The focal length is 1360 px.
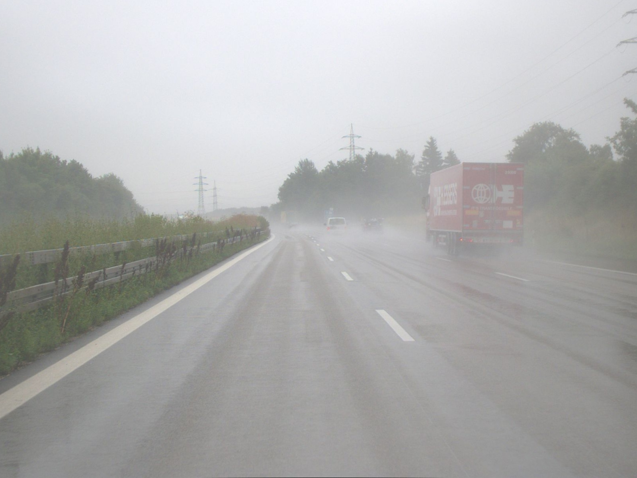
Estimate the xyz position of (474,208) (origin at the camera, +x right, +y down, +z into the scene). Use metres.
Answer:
(6.43, -1.23, 56.30)

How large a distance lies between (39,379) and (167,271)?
15.9 meters

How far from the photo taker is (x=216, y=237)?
49614mm

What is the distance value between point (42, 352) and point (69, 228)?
7.19 m

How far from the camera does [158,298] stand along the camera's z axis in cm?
2594

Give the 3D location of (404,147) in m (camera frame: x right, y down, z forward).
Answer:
(3.58, -3.76, 56.53)

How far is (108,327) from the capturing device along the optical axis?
19610 millimetres

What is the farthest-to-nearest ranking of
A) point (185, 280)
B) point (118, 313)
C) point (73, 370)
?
1. point (185, 280)
2. point (118, 313)
3. point (73, 370)

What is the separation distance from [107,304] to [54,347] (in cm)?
468

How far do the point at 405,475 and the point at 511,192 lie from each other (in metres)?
48.8

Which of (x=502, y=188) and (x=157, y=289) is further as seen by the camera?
(x=502, y=188)

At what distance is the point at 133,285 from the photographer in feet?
82.9

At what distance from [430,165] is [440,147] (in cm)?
81

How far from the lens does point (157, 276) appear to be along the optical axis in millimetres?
28812

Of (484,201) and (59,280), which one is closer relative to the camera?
(59,280)

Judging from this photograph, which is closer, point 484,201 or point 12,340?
point 12,340

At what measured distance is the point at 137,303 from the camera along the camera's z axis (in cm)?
2361

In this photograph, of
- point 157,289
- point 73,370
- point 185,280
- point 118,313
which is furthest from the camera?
point 185,280

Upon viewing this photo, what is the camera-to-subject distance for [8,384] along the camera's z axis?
12954mm

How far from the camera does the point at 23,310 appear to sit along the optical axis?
15.1m

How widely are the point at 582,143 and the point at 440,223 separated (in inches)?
261

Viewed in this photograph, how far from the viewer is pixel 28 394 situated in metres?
12.0

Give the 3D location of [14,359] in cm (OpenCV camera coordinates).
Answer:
(-306, 120, 1371)
